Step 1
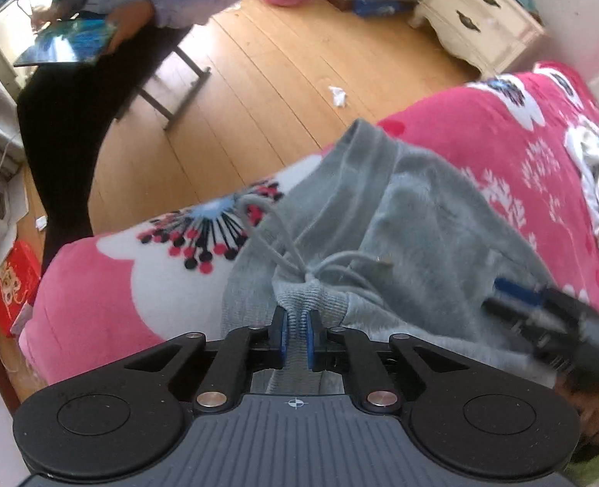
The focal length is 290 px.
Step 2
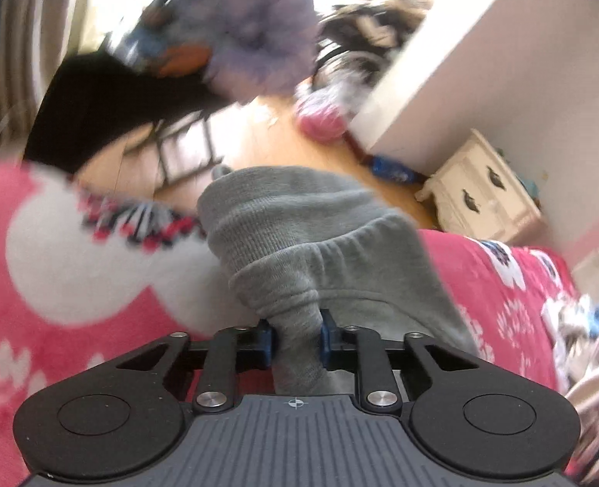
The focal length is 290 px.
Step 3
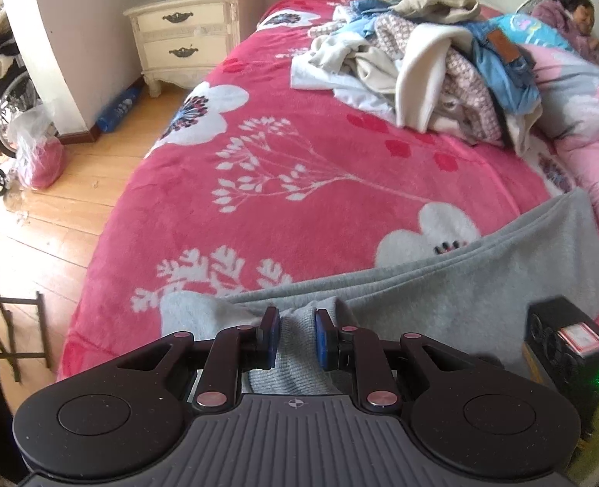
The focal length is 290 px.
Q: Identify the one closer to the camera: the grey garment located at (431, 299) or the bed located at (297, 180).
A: the grey garment
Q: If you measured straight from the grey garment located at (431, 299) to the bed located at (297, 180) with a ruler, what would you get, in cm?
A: 22.0 cm
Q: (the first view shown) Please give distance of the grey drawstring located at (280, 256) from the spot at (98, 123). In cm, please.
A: 45.4 cm
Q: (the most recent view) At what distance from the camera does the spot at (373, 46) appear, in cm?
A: 47.2 cm
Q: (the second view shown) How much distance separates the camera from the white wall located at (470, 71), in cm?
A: 99.6 cm
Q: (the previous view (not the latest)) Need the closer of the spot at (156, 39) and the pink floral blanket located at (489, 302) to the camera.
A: the pink floral blanket located at (489, 302)
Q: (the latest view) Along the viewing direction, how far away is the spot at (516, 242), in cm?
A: 32.9 cm
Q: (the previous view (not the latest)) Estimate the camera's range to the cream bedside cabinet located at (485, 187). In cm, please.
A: 113.1 cm
